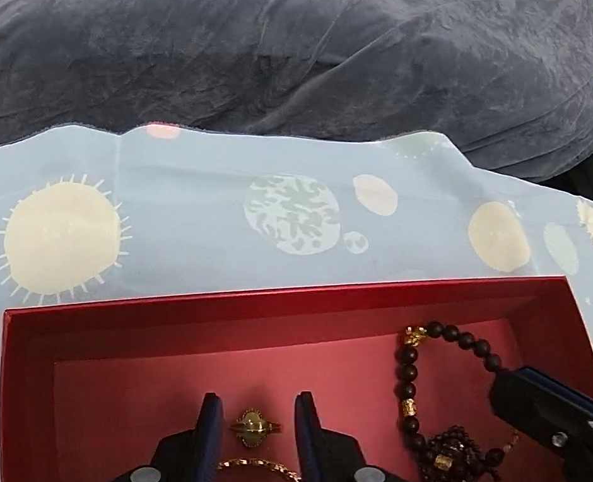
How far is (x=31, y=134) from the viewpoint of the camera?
0.54 metres

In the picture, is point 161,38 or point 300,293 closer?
point 300,293

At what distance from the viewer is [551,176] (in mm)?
931

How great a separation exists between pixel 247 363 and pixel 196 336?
0.091 ft

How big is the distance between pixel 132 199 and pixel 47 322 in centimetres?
9.3

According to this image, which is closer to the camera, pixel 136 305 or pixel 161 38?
pixel 136 305

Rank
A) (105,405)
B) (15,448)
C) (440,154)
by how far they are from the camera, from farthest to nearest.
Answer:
1. (440,154)
2. (105,405)
3. (15,448)

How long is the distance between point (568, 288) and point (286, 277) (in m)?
0.15

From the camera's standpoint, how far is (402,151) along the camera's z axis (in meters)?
0.26

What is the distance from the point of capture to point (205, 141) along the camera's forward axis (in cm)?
21.3

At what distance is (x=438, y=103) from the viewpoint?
2.302 feet

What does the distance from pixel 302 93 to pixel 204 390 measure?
59.4cm

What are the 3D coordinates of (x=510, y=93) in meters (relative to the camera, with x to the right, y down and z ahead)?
(0.461, -0.334, 0.707)

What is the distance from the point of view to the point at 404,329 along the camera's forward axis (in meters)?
0.17

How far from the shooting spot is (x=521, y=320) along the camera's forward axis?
19.1cm

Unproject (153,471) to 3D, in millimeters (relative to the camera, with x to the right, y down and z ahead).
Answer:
(-31, 50, 71)

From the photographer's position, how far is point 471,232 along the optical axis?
0.764 feet
